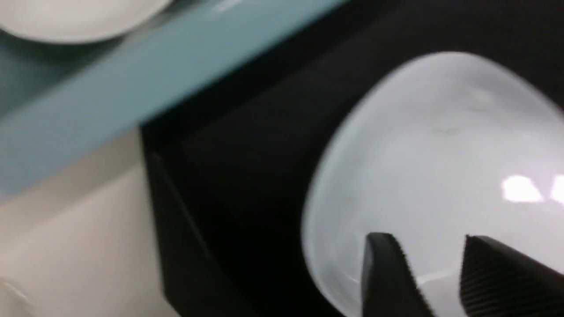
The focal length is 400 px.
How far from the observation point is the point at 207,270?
17.1 cm

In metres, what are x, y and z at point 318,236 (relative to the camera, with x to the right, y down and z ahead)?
(0.014, 0.030, 0.162)

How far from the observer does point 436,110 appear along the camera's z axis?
0.17 m

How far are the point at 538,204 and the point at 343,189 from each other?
0.09m

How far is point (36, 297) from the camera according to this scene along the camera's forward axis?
0.18 m

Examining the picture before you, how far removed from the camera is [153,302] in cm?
18.7

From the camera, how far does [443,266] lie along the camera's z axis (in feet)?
0.63

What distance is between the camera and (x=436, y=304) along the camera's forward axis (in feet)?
0.62

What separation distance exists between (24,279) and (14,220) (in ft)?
0.09

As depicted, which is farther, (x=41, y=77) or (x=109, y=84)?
(x=41, y=77)

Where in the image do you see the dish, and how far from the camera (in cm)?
[440,154], 18.2 cm

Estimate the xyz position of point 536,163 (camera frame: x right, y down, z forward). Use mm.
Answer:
(113, 0, 178)

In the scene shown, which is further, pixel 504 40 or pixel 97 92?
pixel 504 40

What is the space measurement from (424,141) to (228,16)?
0.405 ft

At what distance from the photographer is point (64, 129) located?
80 millimetres

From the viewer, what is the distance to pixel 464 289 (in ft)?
0.36

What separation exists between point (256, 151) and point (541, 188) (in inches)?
5.13

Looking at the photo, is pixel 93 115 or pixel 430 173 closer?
pixel 93 115
